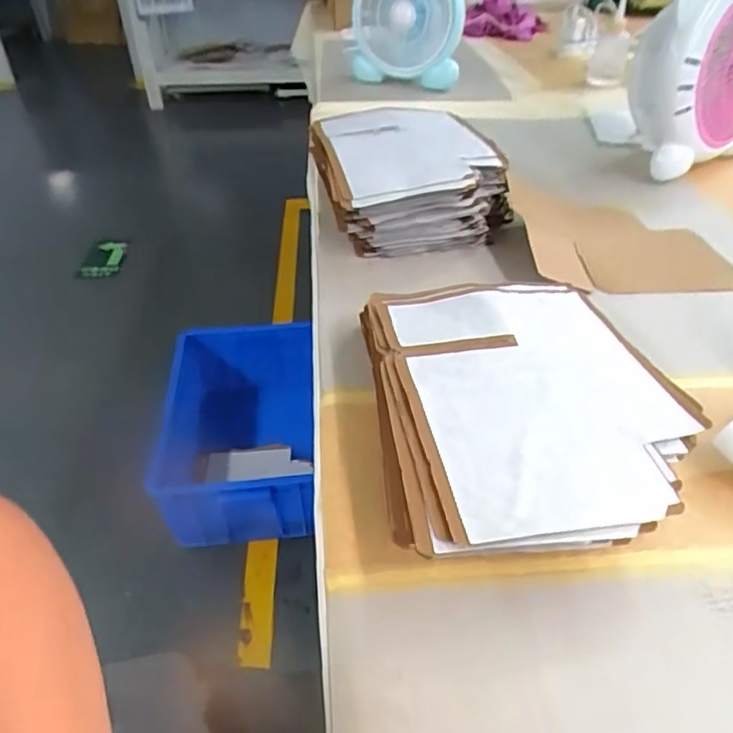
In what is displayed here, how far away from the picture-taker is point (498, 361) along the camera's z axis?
451 mm

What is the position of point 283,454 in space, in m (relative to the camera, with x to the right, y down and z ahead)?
(-0.186, 0.199, 1.319)

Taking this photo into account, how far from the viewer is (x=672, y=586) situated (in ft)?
1.174

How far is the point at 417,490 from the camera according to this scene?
1.187 feet

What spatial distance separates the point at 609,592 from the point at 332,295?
0.375 metres

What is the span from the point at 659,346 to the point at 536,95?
66.5 cm

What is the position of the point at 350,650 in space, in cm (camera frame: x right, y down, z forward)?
(-0.9, 15.5, 31.9)

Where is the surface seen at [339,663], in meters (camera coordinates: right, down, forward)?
(-0.015, 0.160, 0.315)

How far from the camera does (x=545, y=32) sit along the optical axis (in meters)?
1.426

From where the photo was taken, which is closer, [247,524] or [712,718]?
[712,718]

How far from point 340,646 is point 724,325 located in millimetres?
514

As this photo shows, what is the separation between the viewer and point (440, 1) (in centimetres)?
111.4

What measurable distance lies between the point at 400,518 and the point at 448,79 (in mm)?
1001

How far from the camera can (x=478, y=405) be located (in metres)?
0.414

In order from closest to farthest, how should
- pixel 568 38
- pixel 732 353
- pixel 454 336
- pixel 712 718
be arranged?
pixel 712 718 → pixel 454 336 → pixel 732 353 → pixel 568 38

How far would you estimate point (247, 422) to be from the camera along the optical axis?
1.575 m

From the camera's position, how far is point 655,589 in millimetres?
356

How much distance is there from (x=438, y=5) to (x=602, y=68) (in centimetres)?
36.8

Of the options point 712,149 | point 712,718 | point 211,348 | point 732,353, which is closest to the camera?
point 712,718

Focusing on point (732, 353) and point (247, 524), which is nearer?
point (732, 353)

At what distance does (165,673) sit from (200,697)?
0.132 feet

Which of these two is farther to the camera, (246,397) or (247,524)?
(246,397)

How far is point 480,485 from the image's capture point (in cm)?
36.0
